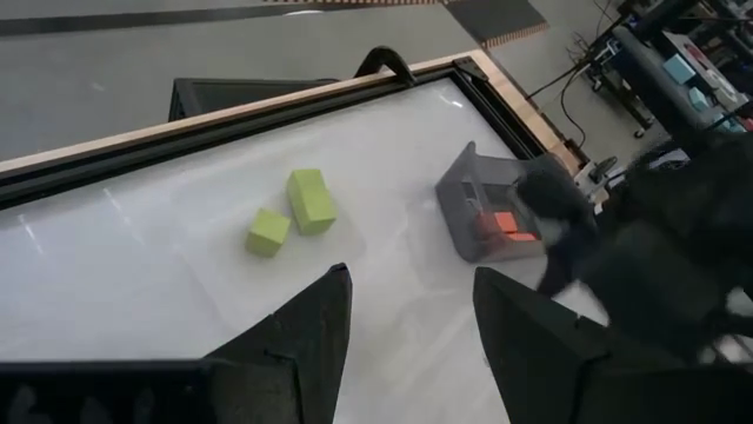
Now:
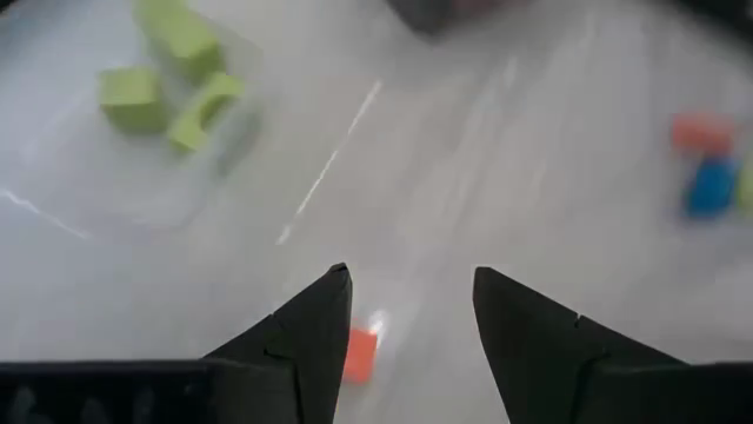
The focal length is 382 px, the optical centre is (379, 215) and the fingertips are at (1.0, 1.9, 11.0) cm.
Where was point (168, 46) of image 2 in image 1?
[306, 210]
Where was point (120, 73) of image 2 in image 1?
[268, 215]
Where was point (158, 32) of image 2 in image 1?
[303, 198]
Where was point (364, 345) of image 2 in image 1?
out of view
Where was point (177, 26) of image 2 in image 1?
[315, 199]
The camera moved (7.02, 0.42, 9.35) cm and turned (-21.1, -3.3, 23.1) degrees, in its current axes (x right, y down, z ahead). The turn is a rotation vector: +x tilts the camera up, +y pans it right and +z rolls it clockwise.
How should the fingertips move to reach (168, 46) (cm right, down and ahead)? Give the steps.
Same point in image 1: (306, 210)
Lens distortion: small
With the camera's turn undone = (306, 210) rotated by (21.1, 3.3, -23.1) degrees = (299, 94)
Shift in x = 299 − 168 = 131 px
Pixels from centre = 299 − 379 = -80 px
Depth = (focal length × move right − pixels from centre × move ahead) / shift = (382 × 7.02 − (-80) × 9.35) / 131 = (2681.64 − (-748)) / 131 = 3429.64 / 131 = 26.2 cm
Right of the camera ≈ -14.7 cm
Down from the camera ≈ -11.7 cm
Offset = (right, down, depth) − fingertips = (-14.7, -11.7, 26.2) − (1.0, 1.9, 11.0) = (-15.7, -13.6, 15.2) cm
Between the fingers? no
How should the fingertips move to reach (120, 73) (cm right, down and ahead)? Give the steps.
Same point in image 1: (268, 215)
Lens distortion: small
With the camera's turn undone = (268, 215) rotated by (21.1, 3.3, -23.1) degrees = (267, 115)
Shift in x = 267 − 120 = 147 px
Pixels from centre = 267 − 379 = -112 px
Depth = (focal length × move right − pixels from centre × move ahead) / shift = (382 × 7.02 − (-112) × 9.35) / 147 = (2681.64 − (-1047.2)) / 147 = 3728.84 / 147 = 25.4 cm
Right of the camera ≈ -17.5 cm
Down from the camera ≈ -9.6 cm
Offset = (right, down, depth) − fingertips = (-17.5, -9.6, 25.4) − (1.0, 1.9, 11.0) = (-18.5, -11.5, 14.4) cm
Between the fingers? no
